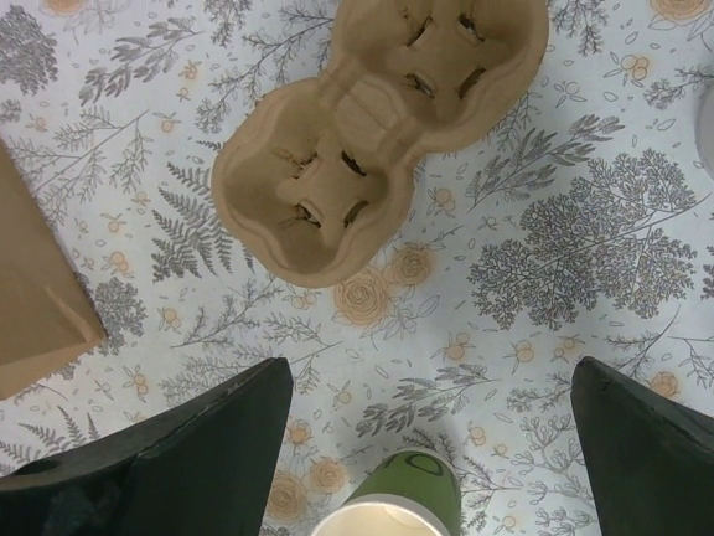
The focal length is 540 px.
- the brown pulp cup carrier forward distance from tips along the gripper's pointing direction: 0.239 m
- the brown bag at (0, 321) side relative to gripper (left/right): left
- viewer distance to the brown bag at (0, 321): 0.345 m
